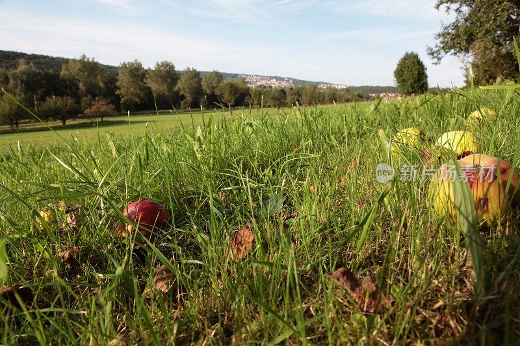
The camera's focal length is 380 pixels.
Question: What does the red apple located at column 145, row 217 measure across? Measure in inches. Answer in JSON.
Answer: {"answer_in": 2.5}

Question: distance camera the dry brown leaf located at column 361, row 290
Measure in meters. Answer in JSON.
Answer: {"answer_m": 0.399}

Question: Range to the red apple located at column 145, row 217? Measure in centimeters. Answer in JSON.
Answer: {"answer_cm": 58.3}

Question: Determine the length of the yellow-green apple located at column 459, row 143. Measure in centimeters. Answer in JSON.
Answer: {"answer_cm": 8.1}

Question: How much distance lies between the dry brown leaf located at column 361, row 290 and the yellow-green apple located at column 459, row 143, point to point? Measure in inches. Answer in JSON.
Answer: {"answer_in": 15.9}

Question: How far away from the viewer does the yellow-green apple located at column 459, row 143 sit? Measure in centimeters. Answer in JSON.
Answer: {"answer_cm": 66.6}

